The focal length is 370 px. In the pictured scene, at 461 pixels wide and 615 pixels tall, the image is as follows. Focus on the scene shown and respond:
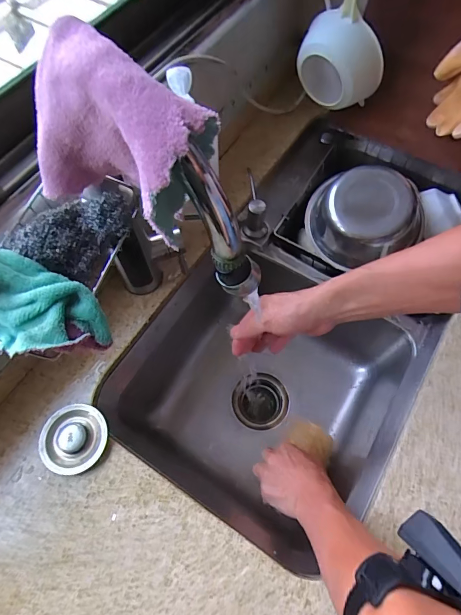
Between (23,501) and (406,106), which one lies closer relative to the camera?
(23,501)

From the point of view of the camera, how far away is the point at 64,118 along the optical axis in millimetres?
248

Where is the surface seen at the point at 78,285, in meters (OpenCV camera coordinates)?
(-0.131, -0.019, 0.320)

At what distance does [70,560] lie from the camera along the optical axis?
1.413ft

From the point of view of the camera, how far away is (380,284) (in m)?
0.39

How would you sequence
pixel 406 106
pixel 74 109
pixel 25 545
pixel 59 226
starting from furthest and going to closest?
1. pixel 406 106
2. pixel 25 545
3. pixel 59 226
4. pixel 74 109

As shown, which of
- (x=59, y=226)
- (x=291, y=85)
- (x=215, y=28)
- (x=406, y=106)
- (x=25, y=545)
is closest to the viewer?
(x=59, y=226)

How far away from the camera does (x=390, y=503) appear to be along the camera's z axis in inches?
17.66

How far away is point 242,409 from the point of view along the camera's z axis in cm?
73.0

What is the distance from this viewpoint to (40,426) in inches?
19.40

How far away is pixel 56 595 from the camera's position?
415 millimetres

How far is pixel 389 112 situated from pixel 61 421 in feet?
2.35

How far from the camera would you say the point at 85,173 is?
0.940 feet

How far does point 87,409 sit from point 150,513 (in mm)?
153

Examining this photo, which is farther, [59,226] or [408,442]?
[408,442]

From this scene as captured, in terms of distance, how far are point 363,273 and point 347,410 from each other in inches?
14.91

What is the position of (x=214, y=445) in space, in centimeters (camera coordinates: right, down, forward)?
(-2.9, 25.4, 68.8)

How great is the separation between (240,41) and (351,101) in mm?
214

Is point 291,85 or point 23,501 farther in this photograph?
point 291,85

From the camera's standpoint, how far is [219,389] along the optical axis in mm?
736

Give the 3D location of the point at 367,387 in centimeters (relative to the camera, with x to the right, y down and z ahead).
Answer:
(25.0, 14.6, 68.2)

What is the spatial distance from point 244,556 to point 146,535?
0.12 meters

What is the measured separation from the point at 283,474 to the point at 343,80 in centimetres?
60.7
